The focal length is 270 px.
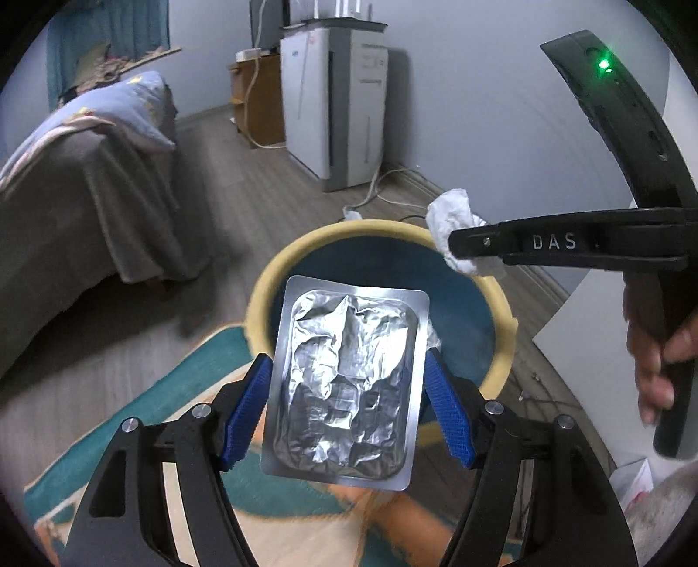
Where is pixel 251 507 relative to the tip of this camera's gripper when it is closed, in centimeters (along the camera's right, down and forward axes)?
(-7.5, 13.4, 1.5)

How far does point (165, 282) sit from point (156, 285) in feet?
0.142

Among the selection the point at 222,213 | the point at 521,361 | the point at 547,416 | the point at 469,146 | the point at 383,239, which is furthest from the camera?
the point at 222,213

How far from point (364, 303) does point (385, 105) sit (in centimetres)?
85.7

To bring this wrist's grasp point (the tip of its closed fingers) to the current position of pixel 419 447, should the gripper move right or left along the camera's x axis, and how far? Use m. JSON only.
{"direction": "right", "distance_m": 0.050}

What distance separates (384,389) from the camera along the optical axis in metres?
0.118

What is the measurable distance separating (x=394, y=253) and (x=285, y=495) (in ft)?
0.965

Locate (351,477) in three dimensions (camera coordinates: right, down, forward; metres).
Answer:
(0.001, 0.085, 0.099)

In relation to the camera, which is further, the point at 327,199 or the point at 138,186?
the point at 327,199

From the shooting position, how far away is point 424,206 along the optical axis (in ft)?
2.716

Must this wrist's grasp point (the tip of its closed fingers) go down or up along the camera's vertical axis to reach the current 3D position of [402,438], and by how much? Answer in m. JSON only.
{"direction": "down", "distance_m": 0.033}

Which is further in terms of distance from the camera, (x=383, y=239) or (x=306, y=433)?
(x=383, y=239)

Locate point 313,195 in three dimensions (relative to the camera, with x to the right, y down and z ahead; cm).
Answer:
(-12.1, -31.5, 86.7)

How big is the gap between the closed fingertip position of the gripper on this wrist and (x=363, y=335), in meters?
0.014

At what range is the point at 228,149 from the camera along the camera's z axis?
1238mm

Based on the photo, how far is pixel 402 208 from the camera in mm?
826

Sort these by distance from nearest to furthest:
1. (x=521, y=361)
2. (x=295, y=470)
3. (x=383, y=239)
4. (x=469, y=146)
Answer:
(x=295, y=470)
(x=383, y=239)
(x=521, y=361)
(x=469, y=146)

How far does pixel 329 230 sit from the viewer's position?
0.310m

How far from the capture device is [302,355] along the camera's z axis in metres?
0.127

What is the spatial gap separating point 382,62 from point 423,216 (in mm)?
524

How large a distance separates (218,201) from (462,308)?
88.7 cm

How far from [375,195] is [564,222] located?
0.863 meters

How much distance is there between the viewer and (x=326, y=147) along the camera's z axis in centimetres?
76.0

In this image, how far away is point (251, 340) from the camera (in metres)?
0.213

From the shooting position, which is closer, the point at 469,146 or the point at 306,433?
the point at 306,433

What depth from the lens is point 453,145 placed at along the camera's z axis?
25.55 inches

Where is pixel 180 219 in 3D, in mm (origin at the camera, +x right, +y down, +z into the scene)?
(-594, -242, 787)
